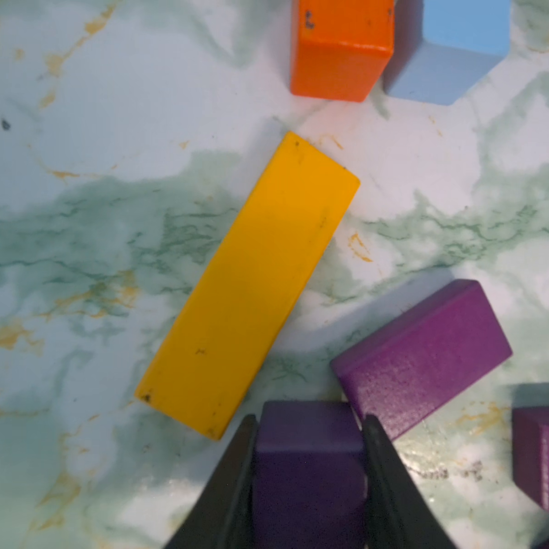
Q: To carry the purple bar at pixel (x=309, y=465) over to the purple block at pixel (x=444, y=344), should the arm head toward the right side of the frame?
A: Yes.
Q: From the camera's perspective, is 'to the left of the purple bar' a wrong description of where the purple block at pixel (x=444, y=344) is?
A: Yes.
